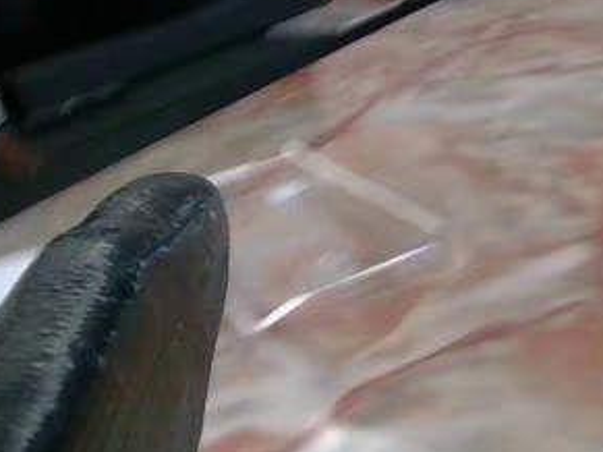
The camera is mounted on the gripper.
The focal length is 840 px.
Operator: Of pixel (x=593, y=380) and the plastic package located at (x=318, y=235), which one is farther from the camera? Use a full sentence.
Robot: Of the plastic package located at (x=318, y=235) and pixel (x=593, y=380), the more remote from the camera is the plastic package located at (x=318, y=235).
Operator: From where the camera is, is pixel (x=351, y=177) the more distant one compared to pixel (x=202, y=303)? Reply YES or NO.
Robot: YES
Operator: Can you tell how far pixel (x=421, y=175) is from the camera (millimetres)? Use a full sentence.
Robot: Pixel (x=421, y=175) lies at roughly 496 millimeters from the camera.
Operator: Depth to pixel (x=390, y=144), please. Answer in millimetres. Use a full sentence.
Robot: Measured from the camera, pixel (x=390, y=144) is 558 millimeters away.
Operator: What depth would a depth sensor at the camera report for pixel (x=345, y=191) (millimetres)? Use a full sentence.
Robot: Looking through the camera, pixel (x=345, y=191) is about 495 millimeters away.
